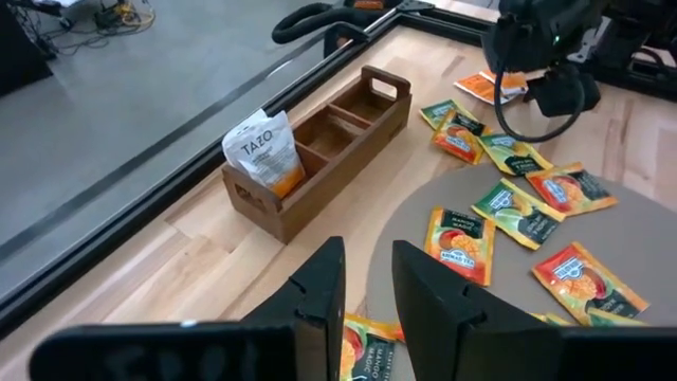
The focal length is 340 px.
Report the depth value at pixel 59,307. I need it in centimetres.
Answer:
29.7
Now find how far pixel 59,307 is from pixel 257,78. I need it in centimetres.
Answer:
202.2
Camera distance of pixel 610,204 in centimetres?
Answer:
37.5
What's the camera depth reading for pixel 639,83 in centimetres?
Answer:
52.1
Check whether pixel 344,356 lies at a greater depth than pixel 79,245.
Answer:
No
